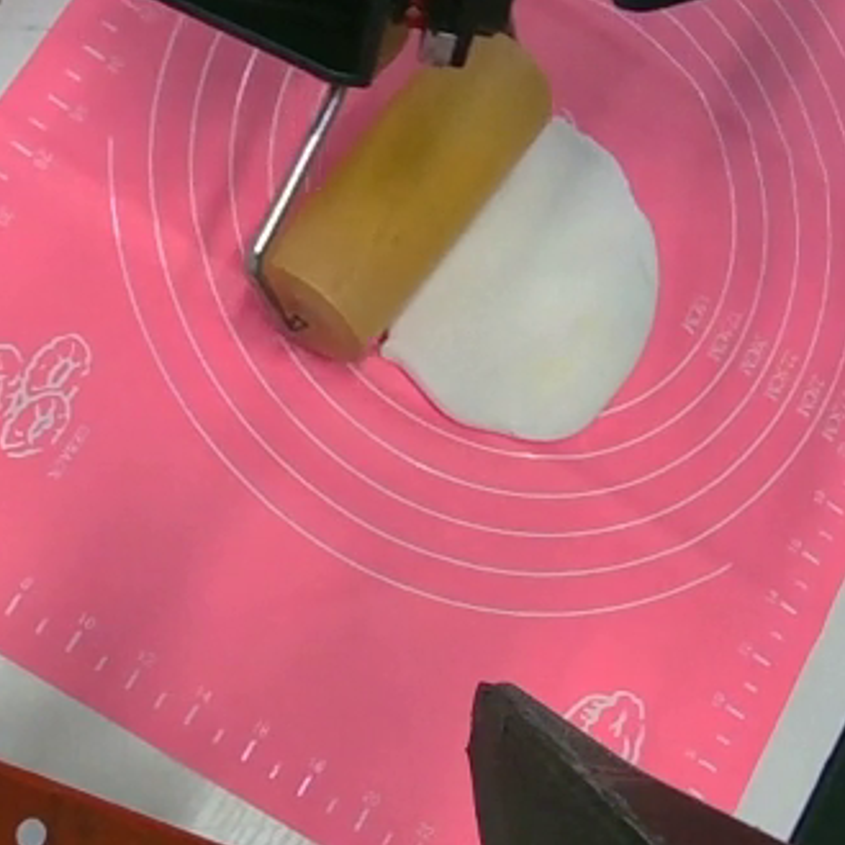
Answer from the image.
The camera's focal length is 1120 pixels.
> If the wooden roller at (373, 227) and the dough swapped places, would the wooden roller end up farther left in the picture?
no
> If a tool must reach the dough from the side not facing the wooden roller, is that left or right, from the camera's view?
right
